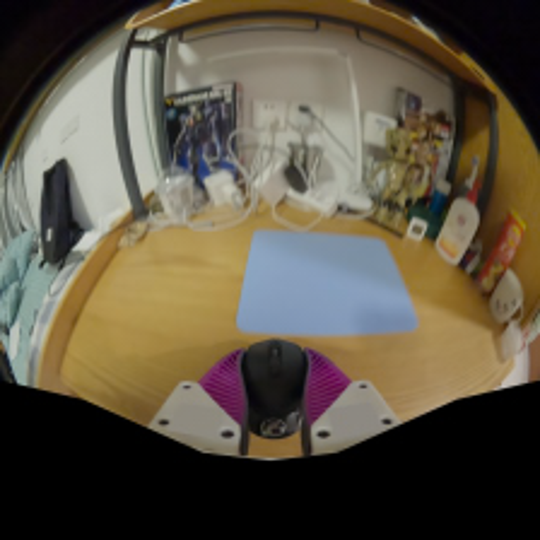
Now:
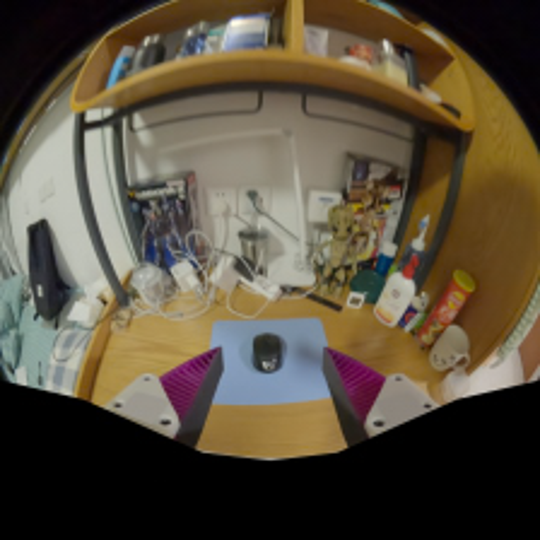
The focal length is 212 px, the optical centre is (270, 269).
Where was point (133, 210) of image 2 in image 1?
[169, 119]
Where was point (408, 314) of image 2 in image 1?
[468, 255]
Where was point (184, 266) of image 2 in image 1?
[221, 175]
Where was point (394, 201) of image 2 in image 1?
[445, 140]
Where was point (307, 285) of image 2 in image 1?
[363, 208]
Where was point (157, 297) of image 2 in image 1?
[184, 207]
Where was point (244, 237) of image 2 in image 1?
[295, 146]
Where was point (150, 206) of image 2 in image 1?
[190, 111]
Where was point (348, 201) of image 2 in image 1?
[404, 127]
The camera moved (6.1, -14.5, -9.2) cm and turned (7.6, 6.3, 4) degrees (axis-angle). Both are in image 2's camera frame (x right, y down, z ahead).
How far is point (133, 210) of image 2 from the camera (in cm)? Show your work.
In image 1: (169, 119)
Lens distortion: too large to triangulate
Estimated depth: about 48.3 cm
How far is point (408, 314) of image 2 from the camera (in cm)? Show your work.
In image 1: (468, 255)
Lens distortion: too large to triangulate
Estimated depth: about 48.1 cm
